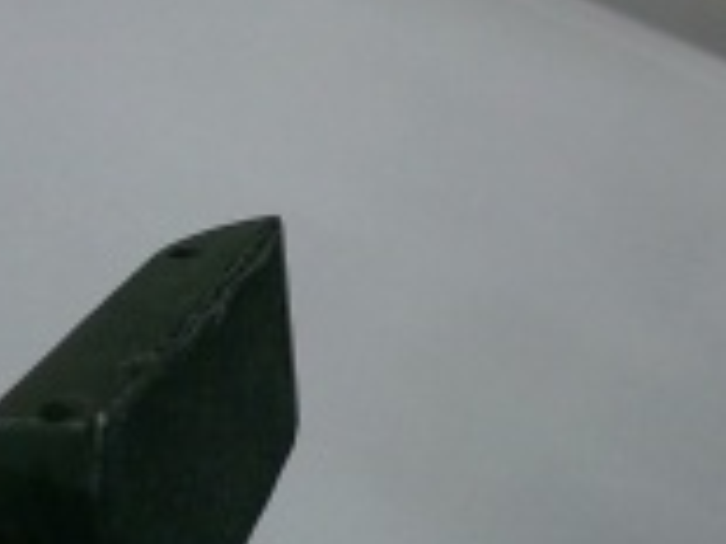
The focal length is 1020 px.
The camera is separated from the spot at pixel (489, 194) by 7 inches.
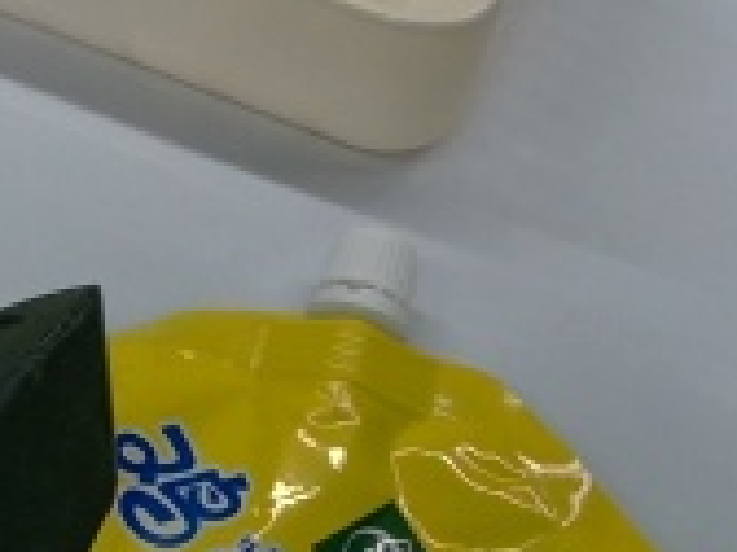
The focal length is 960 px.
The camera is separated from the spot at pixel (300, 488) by 7 inches.
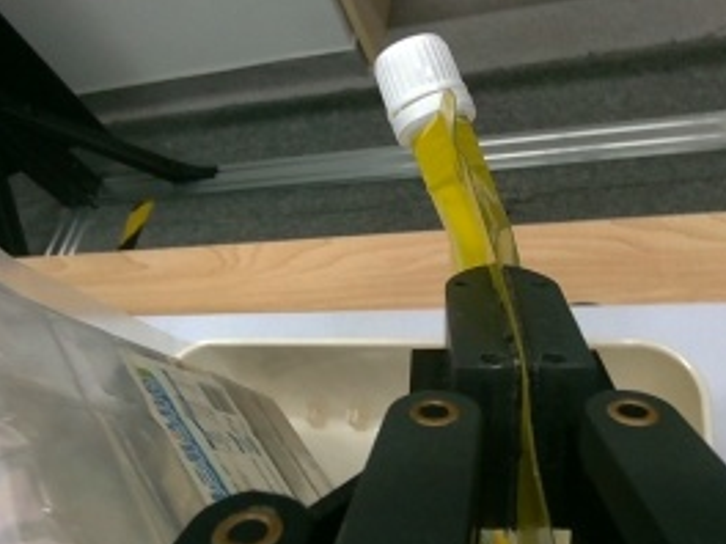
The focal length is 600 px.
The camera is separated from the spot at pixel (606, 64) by 48 inches.
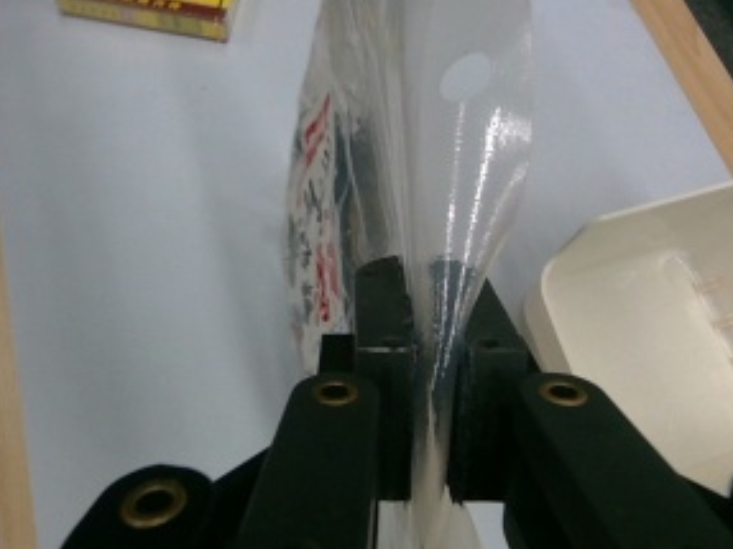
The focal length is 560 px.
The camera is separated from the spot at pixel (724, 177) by 16 inches.
